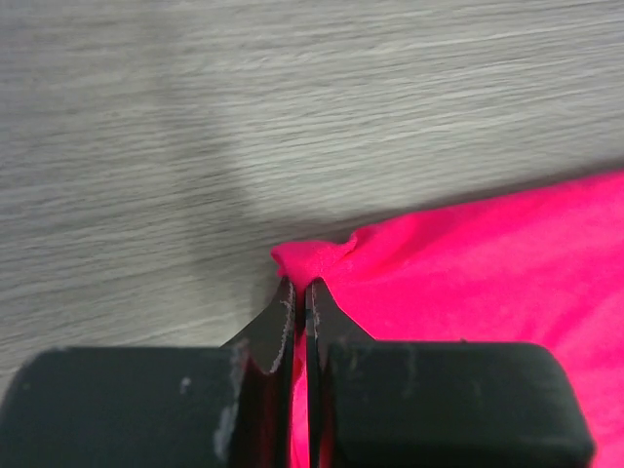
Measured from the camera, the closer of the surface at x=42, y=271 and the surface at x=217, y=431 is the surface at x=217, y=431.
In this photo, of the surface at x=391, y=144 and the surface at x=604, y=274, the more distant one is the surface at x=604, y=274.
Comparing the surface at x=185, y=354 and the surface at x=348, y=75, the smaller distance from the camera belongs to the surface at x=185, y=354.
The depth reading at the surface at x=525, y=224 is 0.184 m.
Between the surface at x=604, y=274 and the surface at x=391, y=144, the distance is 0.145 m.
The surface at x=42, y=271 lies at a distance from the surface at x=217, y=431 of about 0.147 m.
